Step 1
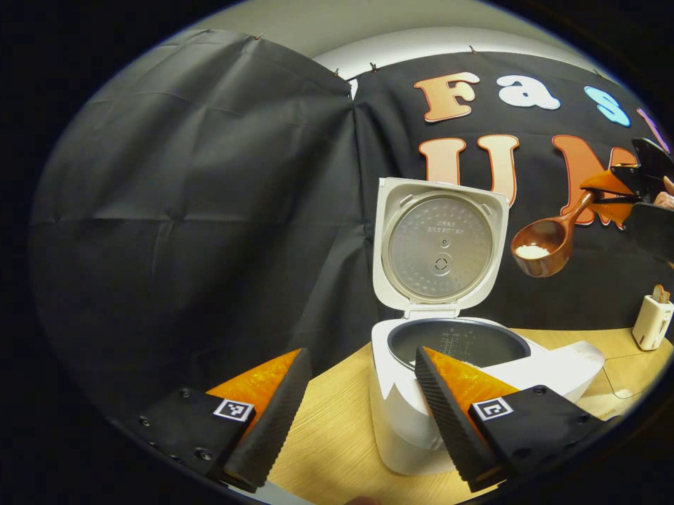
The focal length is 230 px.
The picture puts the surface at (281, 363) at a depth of 0.119 meters.
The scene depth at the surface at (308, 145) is 0.730 meters.
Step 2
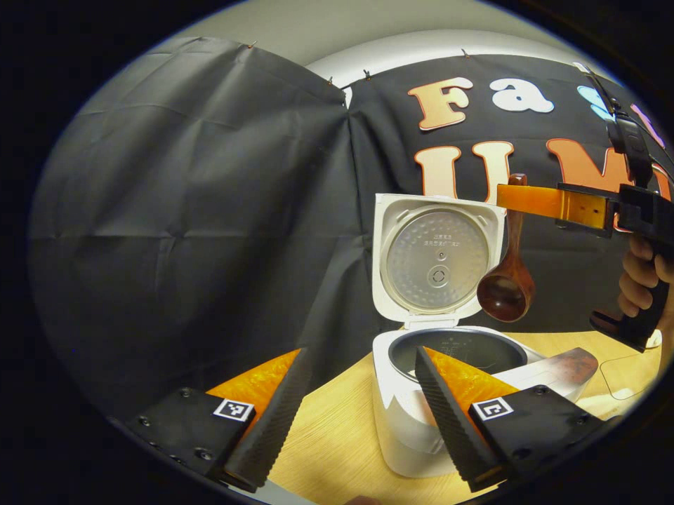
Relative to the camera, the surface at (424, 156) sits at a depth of 0.702 meters.
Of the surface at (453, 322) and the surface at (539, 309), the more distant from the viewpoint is the surface at (539, 309).
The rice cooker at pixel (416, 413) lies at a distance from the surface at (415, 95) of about 1.147 meters.
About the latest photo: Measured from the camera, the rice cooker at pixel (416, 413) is 0.105 meters away.
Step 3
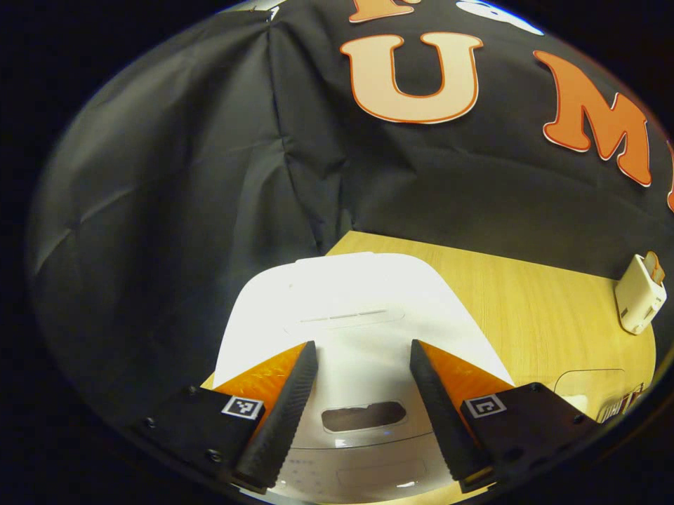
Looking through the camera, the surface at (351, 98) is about 0.408 meters away.
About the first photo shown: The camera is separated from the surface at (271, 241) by 0.640 meters.
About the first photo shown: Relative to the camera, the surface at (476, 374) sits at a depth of 0.088 meters.
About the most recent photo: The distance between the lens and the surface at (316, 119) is 0.516 meters.
